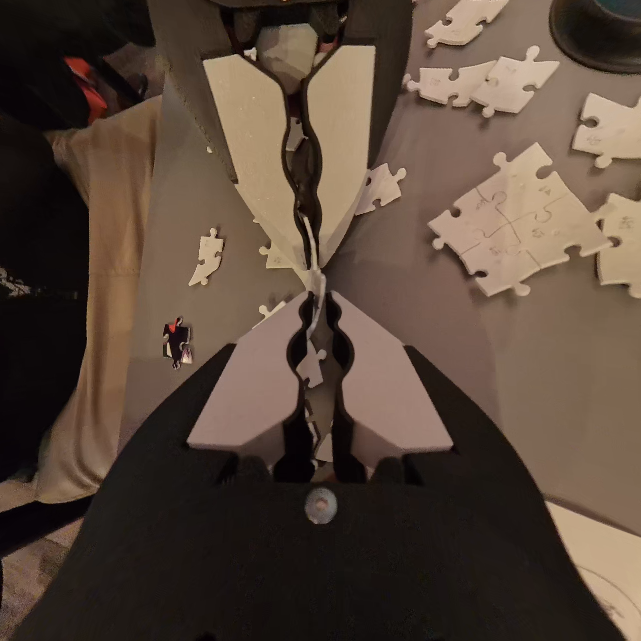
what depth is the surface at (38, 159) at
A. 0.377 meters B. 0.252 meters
B
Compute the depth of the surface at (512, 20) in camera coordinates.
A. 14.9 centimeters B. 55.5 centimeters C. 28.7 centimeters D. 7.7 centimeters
A
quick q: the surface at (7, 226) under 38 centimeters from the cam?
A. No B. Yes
B
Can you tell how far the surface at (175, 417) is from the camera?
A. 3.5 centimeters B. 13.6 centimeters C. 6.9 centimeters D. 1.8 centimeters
C
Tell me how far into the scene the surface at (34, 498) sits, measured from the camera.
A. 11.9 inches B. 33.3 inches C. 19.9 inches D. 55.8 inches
A
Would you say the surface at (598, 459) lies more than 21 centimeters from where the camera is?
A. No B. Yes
A
